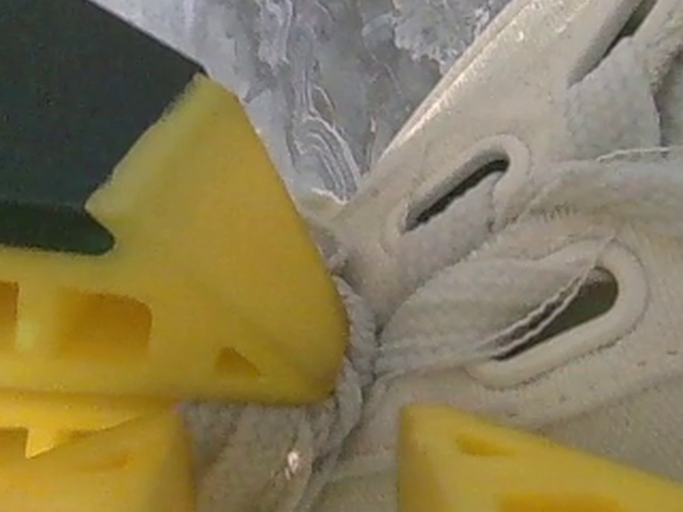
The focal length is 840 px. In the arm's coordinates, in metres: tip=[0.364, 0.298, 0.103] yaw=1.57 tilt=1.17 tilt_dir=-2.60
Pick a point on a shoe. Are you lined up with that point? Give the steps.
Shoe: at (658, 237)
Spot straight below the gripper: (373, 454)
Error right in the picture: about 0.035 m
Error up in the picture: about 0.020 m
Picture right, in the arm's axes = (cos(yaw), sin(yaw)) = (cos(1.57), sin(1.57)) = (0.001, 1.000)
Picture up, in the arm's axes = (-sin(yaw), cos(yaw)) = (-1.000, 0.001)
Move = error right * picture right + error up * picture up = 0.035 * (0.001, 1.000) + 0.020 * (-1.000, 0.001) = (-0.020, 0.035) m
Goal = tip + move = (0.364, 0.298) + (-0.020, 0.035) = (0.344, 0.333) m
Distance to move = sqrt((-0.020)^2 + 0.035^2) = 0.040 m
Lined up (within 0.02 m)? 0.040 >= 0.02, so no
